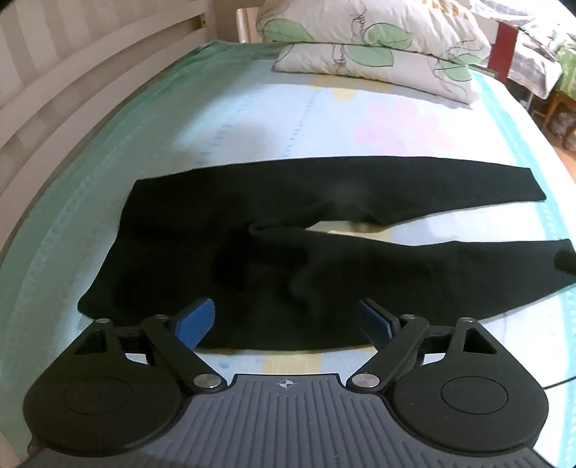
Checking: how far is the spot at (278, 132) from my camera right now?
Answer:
49.0cm
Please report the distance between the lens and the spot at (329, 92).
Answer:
58.3cm
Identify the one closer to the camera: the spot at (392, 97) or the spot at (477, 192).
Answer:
the spot at (477, 192)
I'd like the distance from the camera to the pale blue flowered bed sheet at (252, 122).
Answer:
51.7cm
